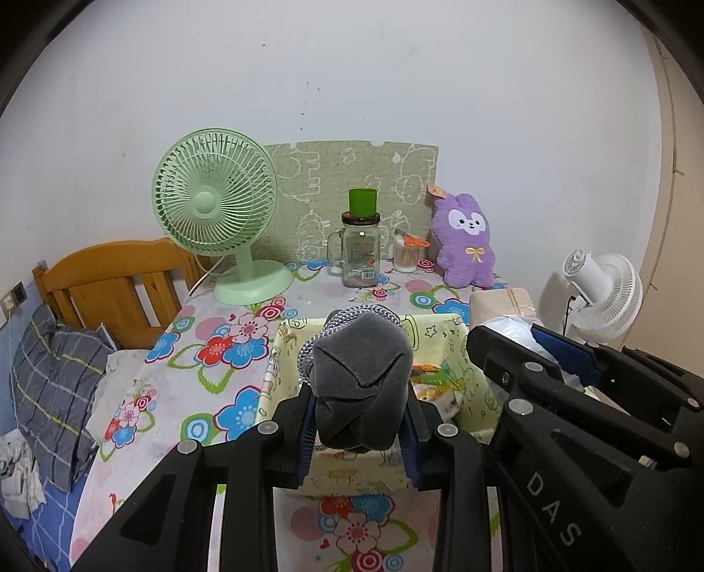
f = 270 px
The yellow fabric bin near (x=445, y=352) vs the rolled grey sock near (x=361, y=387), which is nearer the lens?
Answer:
The rolled grey sock.
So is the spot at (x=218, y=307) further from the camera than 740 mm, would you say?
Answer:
No.
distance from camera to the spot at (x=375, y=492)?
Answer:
199 mm.
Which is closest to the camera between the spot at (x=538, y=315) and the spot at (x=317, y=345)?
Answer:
The spot at (x=317, y=345).
